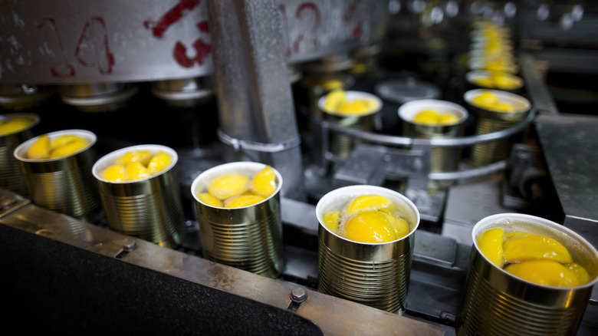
narrower than 17 centimetres, the tin can at pixel (363, 258)? Answer: yes
Figure out the length of the can rim at pixel (361, 192). In cm, please. Answer: around 10.8 centimetres
What's the distance between the tin can at pixel (363, 258) and the curved metal rail at pixel (435, 144)? In cm, please. Answer: around 28.6 centimetres
